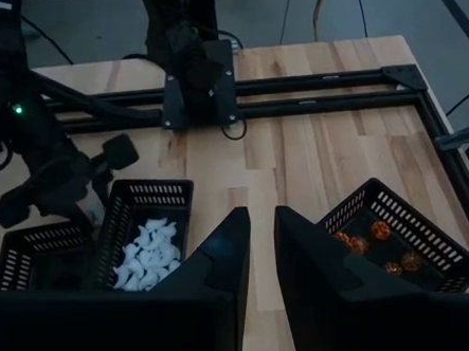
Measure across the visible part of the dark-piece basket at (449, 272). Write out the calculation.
Real size ≈ 7.3 cm
Edge pixels: (388, 261), (424, 217)
Apparent size = √((424 − 388)² + (261 − 217)²) = 57 px
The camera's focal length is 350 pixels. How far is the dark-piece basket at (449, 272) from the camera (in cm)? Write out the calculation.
Distance from the camera = focal length × real size / apparent size = 350 × 7.3 / 57 = 44.8 cm
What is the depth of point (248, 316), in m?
0.418
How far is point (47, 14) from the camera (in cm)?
236.2
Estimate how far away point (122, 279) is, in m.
0.443
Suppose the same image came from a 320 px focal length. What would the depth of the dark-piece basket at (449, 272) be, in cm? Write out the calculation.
Distance from the camera = focal length × real size / apparent size = 320 × 7.3 / 57 = 41.0 cm
